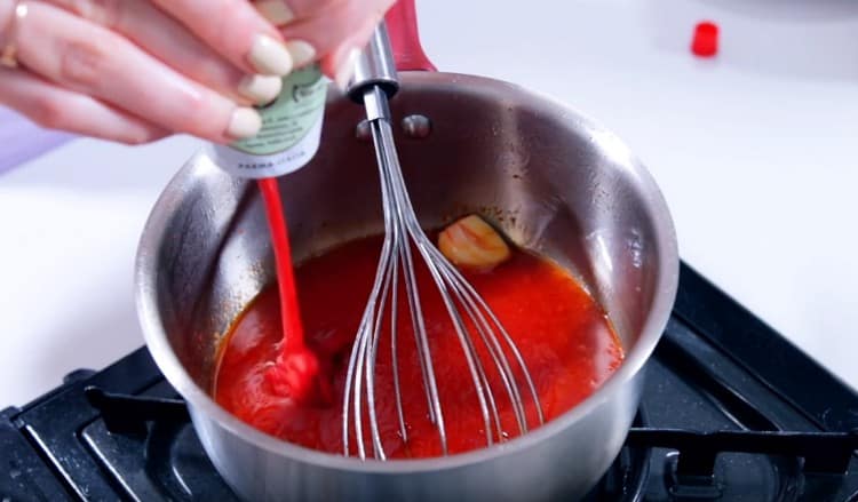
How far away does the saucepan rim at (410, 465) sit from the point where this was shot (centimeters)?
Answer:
39.3 centimeters
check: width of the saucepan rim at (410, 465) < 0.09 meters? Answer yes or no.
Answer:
no
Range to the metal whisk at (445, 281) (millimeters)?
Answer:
520 millimeters
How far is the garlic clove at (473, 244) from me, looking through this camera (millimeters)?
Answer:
535 millimeters
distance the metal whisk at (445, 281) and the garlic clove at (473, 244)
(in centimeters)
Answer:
2.2 centimeters
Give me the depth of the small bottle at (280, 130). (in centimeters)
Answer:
41.0 centimeters
